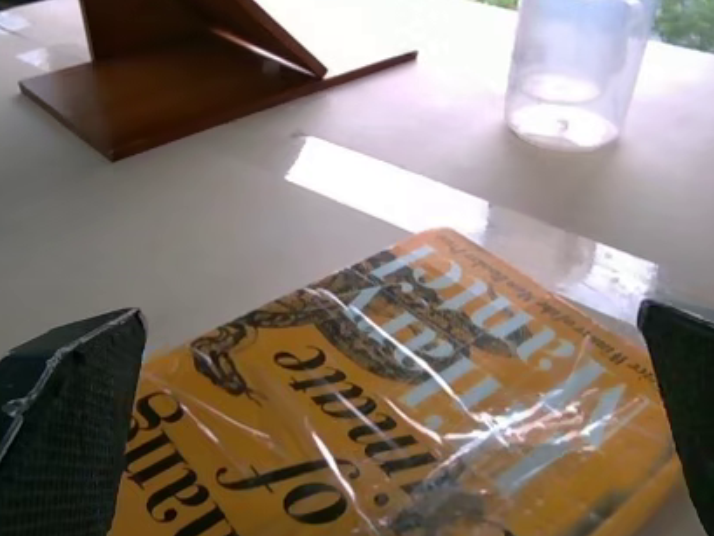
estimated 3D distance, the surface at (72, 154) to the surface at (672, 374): 39 cm
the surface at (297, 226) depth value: 34 cm
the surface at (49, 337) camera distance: 8 cm
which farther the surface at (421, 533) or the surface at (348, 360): the surface at (348, 360)
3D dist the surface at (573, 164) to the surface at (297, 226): 18 cm
